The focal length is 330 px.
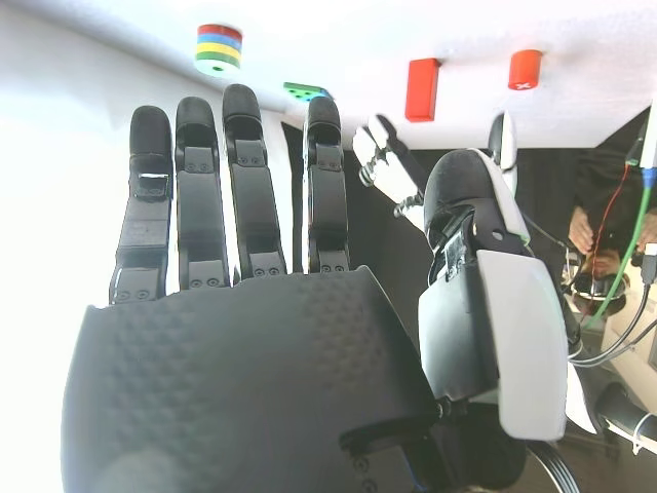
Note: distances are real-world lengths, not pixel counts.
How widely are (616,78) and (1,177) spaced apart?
26.64 inches

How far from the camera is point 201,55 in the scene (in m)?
0.34

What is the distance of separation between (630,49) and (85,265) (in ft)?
2.04

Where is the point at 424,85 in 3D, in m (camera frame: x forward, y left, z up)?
(0.371, -0.109, 0.206)

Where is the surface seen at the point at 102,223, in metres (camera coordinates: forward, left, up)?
(0.384, 0.274, 0.049)

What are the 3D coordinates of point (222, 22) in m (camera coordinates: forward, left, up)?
(0.331, 0.113, 0.254)

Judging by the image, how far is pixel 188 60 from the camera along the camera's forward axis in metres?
0.43

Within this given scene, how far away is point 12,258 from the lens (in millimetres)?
323

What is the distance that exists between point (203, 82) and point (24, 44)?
9.00 inches

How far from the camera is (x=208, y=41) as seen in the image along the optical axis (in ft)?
1.10

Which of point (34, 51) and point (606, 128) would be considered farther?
point (606, 128)

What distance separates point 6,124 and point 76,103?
0.07 m

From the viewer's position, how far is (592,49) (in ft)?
1.00

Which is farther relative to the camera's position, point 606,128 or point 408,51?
point 606,128

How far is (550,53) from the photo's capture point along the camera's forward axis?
0.32 meters

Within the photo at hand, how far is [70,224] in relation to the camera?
36.0cm

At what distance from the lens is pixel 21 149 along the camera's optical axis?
1.051 ft

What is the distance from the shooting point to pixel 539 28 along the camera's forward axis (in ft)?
0.93

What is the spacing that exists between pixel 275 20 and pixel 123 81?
0.733 ft

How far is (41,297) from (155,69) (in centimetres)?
33.1
